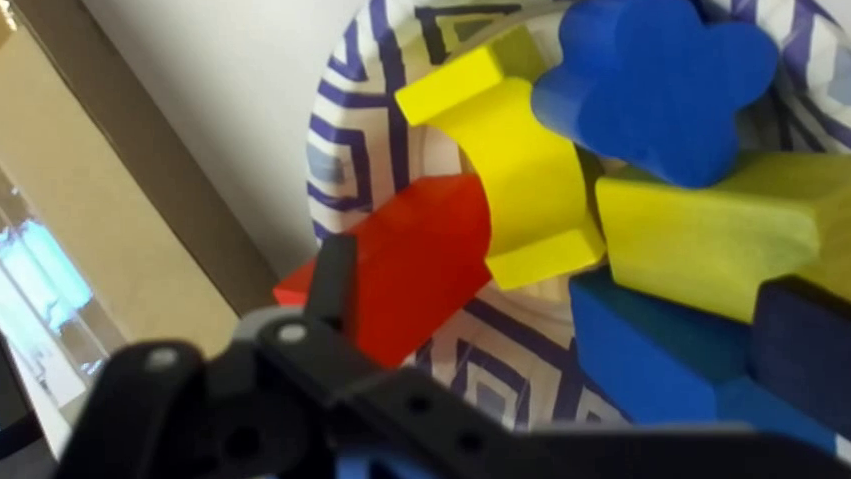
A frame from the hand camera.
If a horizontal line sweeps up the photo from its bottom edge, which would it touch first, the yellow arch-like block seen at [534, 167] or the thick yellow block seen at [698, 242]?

the thick yellow block

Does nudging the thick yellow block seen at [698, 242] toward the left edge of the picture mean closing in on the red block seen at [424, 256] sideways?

yes

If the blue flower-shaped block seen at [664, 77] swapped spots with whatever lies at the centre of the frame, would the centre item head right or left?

right

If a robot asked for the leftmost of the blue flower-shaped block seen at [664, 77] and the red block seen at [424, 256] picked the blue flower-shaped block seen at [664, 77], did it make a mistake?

yes

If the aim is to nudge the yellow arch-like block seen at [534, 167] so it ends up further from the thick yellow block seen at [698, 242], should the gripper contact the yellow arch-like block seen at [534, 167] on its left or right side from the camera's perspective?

right

